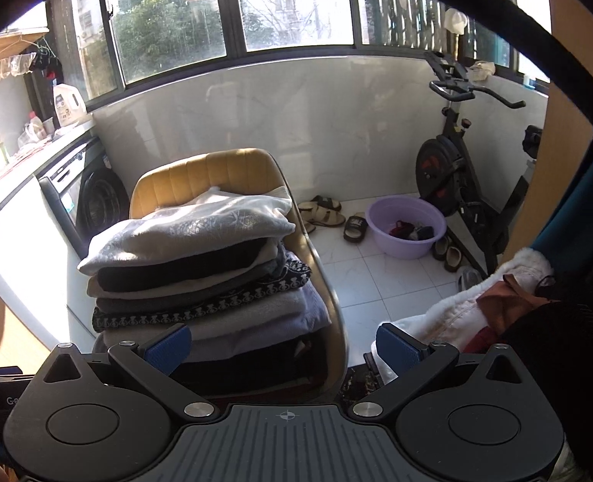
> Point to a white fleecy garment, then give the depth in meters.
(x=470, y=305), 0.53 meters
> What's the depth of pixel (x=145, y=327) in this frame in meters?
Somewhere near 0.47 meters.
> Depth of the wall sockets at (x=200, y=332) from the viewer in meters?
I'd need a view that shows the wall sockets, and this one doesn't.
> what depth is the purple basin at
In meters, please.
It's 1.65 meters away.
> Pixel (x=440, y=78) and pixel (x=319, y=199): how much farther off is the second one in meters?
Roughly 0.75 meters farther from the camera.
